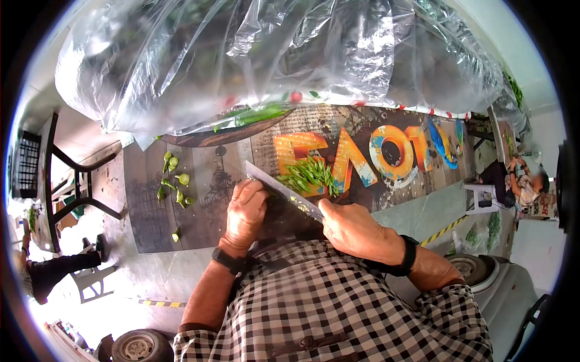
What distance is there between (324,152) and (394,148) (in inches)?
7.97

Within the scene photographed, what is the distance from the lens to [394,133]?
16.59 inches

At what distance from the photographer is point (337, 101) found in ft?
1.20

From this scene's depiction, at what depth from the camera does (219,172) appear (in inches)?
14.21

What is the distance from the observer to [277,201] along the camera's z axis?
1.223 ft

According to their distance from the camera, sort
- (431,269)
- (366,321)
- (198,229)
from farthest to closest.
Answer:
(198,229)
(431,269)
(366,321)

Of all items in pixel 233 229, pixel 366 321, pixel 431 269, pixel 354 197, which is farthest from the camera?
pixel 354 197

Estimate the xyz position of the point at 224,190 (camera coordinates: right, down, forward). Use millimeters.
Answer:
(-131, 7, 360)

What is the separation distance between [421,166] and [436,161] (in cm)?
9.0

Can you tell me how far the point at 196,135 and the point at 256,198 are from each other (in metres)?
0.20

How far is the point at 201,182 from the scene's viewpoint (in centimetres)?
35.5

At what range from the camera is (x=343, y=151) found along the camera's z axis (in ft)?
1.30

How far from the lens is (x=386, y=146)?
41.8 centimetres

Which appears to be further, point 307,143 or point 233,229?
point 307,143

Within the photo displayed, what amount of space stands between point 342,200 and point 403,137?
0.842 feet

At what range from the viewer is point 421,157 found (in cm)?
43.8

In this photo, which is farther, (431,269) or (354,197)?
(354,197)

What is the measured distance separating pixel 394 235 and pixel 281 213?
221mm

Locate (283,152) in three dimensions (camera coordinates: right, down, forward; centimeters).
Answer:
(-1.1, -7.2, 38.0)

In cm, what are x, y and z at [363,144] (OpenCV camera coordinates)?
(17.6, -9.9, 40.7)

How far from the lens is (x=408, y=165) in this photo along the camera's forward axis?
0.43 m

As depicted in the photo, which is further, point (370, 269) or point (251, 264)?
point (251, 264)

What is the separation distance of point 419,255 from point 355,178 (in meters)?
0.23
